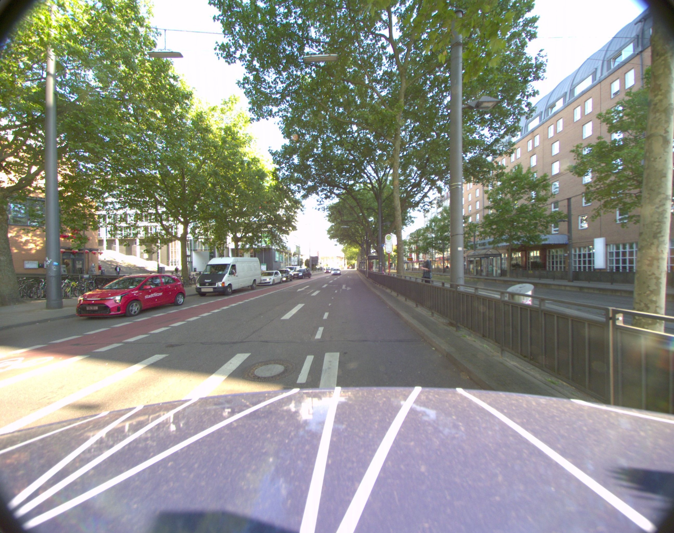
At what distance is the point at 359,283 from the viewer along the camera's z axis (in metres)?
23.5

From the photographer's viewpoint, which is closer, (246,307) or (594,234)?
(246,307)

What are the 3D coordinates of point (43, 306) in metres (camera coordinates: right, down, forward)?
(-13.30, 1.70, 10.66)

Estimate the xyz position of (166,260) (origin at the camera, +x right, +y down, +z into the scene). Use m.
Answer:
(-44.55, -2.31, 61.51)

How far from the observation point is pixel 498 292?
1518cm

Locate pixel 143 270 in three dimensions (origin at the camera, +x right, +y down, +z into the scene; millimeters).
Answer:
(-40396, 309, 48963)

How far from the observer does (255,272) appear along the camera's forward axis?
18958mm

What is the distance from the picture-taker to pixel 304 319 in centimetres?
770

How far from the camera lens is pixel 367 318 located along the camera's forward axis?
25.0 feet

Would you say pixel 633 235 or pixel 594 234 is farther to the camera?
pixel 594 234

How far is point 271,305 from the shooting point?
1067 centimetres

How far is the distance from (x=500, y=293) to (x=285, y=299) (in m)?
13.0

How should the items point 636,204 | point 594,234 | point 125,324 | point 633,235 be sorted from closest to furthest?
point 125,324
point 636,204
point 633,235
point 594,234

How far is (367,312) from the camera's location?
851 cm

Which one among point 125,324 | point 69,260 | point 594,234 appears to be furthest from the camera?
point 69,260

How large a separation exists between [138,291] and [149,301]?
0.53 metres

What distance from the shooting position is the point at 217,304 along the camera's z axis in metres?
11.7

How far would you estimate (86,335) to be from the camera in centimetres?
660

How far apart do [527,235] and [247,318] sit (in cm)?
2876

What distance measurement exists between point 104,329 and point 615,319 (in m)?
15.8

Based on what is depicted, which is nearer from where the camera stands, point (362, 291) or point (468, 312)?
point (468, 312)

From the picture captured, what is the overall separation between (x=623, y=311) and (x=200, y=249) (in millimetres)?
74785

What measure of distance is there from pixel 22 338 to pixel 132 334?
2.79 meters
